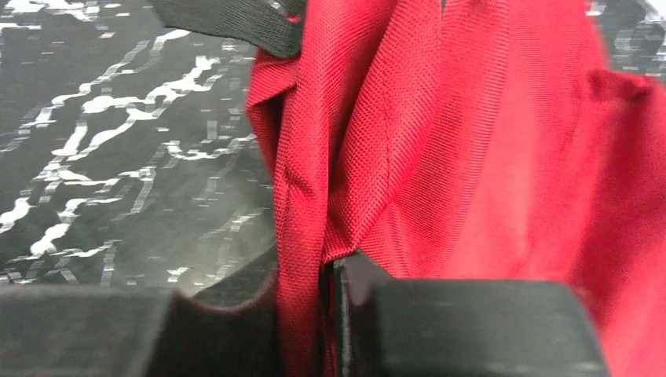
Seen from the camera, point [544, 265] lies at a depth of 220 mm.
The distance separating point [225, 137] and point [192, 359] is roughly 278 mm.
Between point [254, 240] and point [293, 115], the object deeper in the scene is point [254, 240].
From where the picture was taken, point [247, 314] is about 63 mm away.
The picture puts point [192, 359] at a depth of 47 mm.
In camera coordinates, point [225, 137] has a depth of 304 mm.
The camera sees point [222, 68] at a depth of 311 mm.
